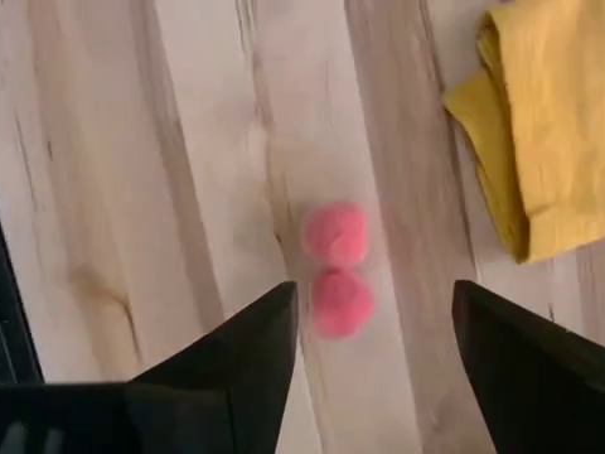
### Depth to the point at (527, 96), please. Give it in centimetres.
17.9

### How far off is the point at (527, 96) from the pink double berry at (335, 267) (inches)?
4.7

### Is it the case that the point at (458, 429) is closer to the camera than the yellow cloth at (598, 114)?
no

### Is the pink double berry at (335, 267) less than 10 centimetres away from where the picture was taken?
no

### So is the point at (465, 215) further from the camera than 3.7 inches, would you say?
yes

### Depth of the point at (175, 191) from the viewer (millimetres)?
206

